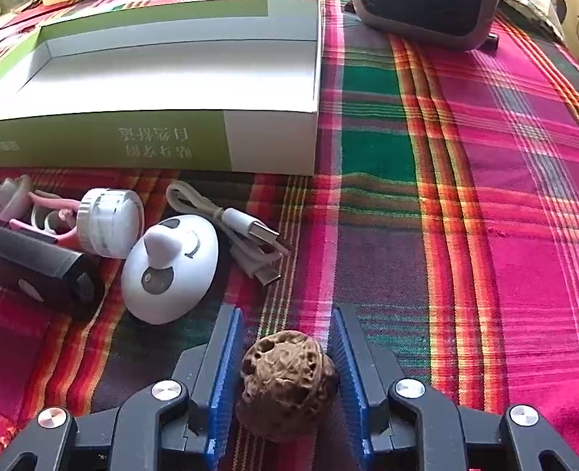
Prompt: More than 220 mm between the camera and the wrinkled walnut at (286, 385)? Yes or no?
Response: No

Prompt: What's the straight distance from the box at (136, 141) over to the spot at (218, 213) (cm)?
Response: 5.5 cm

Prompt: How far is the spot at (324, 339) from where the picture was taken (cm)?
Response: 12.8 cm

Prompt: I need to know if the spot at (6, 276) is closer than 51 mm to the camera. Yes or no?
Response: No

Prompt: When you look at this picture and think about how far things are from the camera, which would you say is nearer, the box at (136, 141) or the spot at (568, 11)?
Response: The box at (136, 141)

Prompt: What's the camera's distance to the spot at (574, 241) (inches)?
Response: 5.9 in

